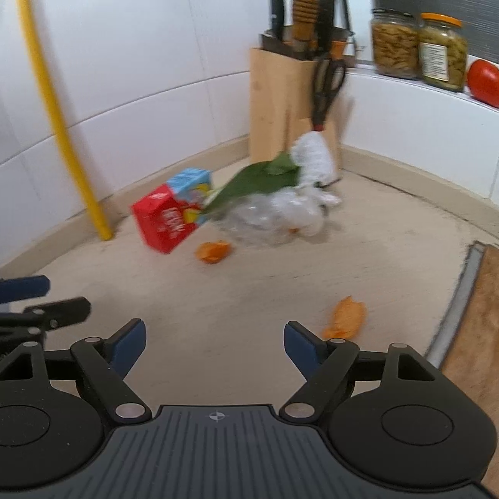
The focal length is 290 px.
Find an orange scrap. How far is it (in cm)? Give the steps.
Pixel: (209, 251)
Edge pixels: (195, 254), (231, 250)
Size in the image = sqrt((231 - 195)^2 + (254 - 250)^2) = 36 px
Real size ≈ 4.3 cm
Distance from the camera = focal length * real size / size in the image = 290 * 4.3 / 36 = 34.6 cm
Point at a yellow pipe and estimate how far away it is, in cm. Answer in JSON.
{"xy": [58, 116], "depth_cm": 30.8}
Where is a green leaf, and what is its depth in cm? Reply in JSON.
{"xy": [252, 179], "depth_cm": 30.8}
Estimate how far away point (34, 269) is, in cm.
37.3
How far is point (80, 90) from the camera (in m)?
0.318
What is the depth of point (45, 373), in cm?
6.6
